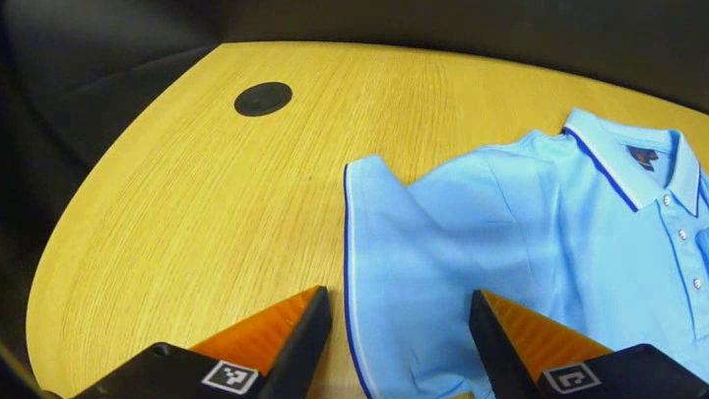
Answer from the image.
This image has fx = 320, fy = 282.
spatial distance the spot at (360, 331) to the spot at (512, 19) (inches): 14.0
range the spot at (337, 258) to the spot at (134, 154) (inches): 8.1
the spot at (531, 235) distance from the spot at (561, 2) (inches): 11.4
range to the spot at (337, 258) (inches): 6.5
the spot at (352, 127) range from camera (inches): 9.2
distance camera to the spot at (531, 235) (inches): 6.5
distance to the spot at (512, 19) minus distance to the spot at (134, 154) (inches): 1.3
